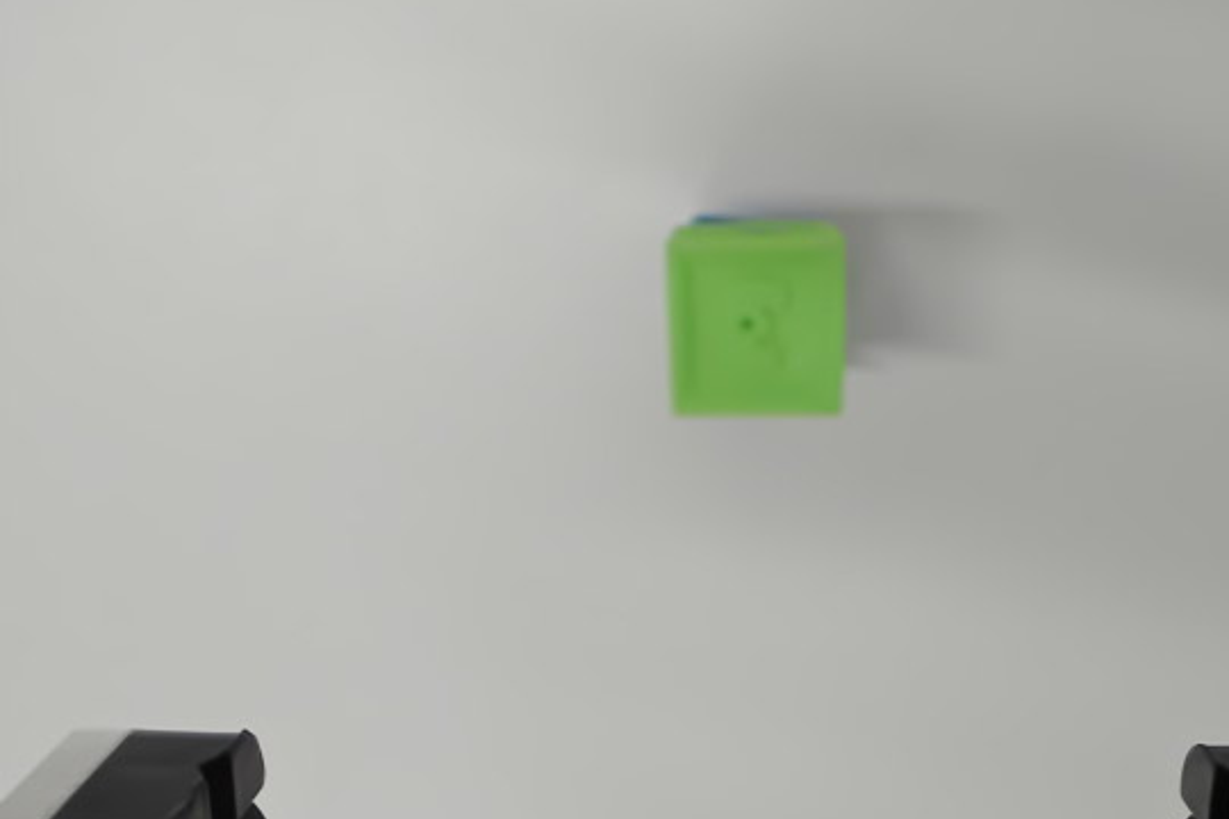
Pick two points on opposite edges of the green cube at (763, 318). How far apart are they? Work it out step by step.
Actual size ≈ 5.4 cm
Edge pixels: (670, 318), (845, 318)
Size in pixels = 845 - 670 = 175 px
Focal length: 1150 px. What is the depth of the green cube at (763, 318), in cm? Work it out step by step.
Distance = focal length · actual size / size in pixels = 1150 · 5.4 / 175 = 35.5 cm
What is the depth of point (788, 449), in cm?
47.5
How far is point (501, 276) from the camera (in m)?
0.457
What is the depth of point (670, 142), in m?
0.441
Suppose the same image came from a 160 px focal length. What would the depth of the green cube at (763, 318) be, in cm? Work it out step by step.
Distance = focal length · actual size / size in pixels = 160 · 5.4 / 175 = 4.9 cm
